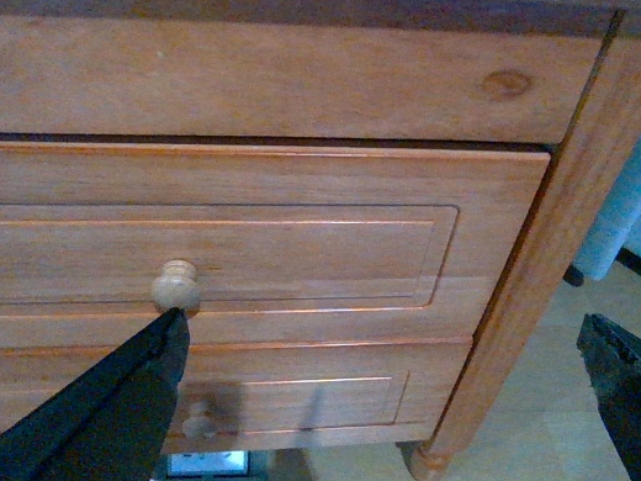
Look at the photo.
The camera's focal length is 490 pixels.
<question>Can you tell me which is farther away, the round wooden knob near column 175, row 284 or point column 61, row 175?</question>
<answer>the round wooden knob near column 175, row 284</answer>
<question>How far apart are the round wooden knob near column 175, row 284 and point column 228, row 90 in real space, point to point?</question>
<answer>~4.2 inches</answer>
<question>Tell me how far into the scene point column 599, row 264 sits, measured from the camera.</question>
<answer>~28.5 inches</answer>
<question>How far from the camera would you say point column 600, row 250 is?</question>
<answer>~28.0 inches</answer>
